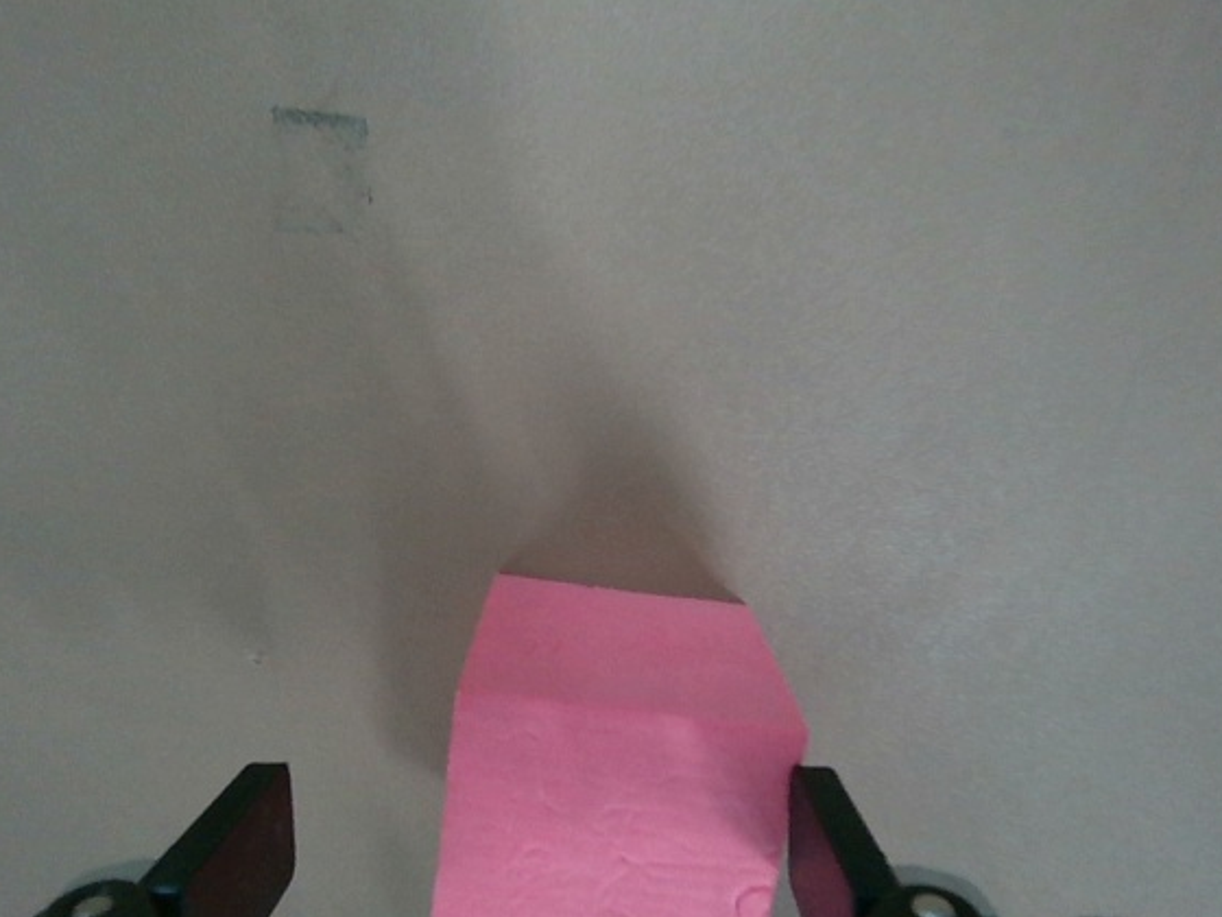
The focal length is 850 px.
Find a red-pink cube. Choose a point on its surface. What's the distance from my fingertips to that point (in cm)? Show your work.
Where the fingertips would meet: at (540, 814), depth ≈ 16.4 cm
Red-pink cube: at (627, 734), depth ≈ 14.3 cm
Ahead = object depth − fingertip depth = 14.3 − 16.4 = -2.1 cm
Right of the fingertips ≈ 1.6 cm
Down from the fingertips ≈ -2.2 cm
Straight-line distance = √(ahead² + right² + down²) = √((-2.1)² + 1.6² + (-2.2)²) = 3.4 cm
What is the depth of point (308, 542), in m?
0.19
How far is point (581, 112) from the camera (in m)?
0.17
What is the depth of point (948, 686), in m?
0.20
